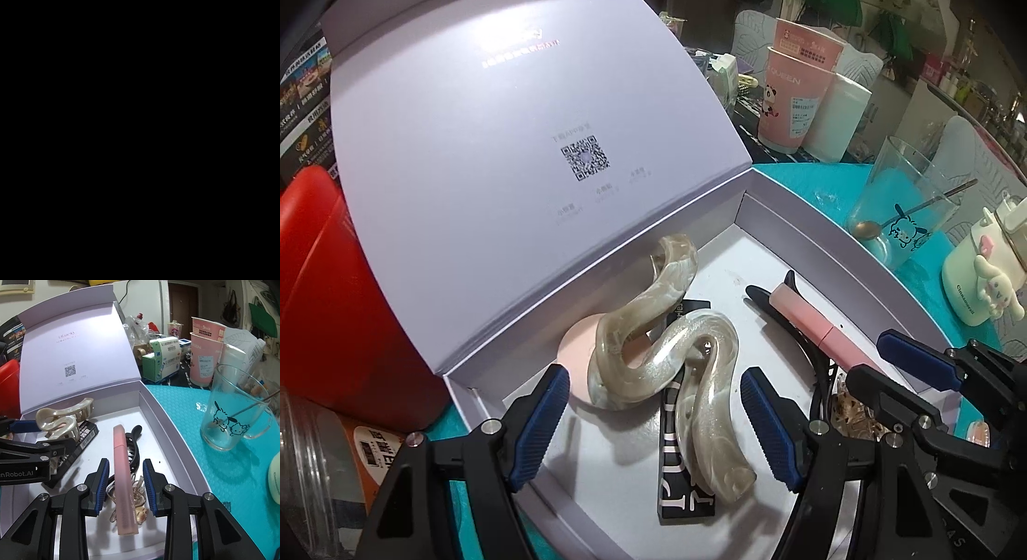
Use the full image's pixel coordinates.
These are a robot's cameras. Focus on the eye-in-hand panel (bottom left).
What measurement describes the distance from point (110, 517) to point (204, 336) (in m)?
0.36

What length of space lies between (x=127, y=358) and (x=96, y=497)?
20.8 cm

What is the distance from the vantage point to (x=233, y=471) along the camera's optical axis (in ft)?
0.50

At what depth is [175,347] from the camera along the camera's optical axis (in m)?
0.30

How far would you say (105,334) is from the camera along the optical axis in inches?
8.01

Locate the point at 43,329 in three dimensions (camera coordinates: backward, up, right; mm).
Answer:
(-180, 204, -200)

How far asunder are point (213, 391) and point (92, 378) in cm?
17.8

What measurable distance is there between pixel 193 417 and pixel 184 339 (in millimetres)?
398

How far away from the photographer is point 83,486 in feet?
0.22

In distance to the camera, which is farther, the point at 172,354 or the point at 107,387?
the point at 172,354

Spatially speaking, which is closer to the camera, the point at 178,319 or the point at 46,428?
the point at 46,428

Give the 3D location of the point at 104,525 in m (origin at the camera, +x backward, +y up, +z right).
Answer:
(-0.109, -0.118, -0.036)

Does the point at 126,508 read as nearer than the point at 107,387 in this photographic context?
Yes

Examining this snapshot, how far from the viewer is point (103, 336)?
0.665 ft

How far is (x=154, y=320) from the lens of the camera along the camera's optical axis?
694mm

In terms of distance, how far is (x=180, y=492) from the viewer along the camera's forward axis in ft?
0.23

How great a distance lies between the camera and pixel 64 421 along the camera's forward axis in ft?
0.49
